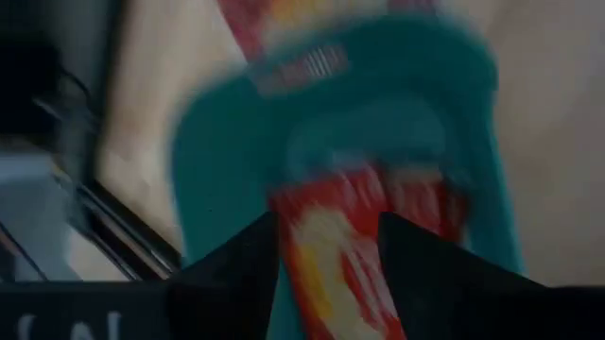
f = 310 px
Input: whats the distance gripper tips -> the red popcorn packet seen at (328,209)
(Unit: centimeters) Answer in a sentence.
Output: I'd put it at 11.5 cm.
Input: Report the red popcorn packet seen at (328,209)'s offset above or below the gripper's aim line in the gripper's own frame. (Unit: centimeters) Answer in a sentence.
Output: It's 4.6 cm down in the gripper's frame.
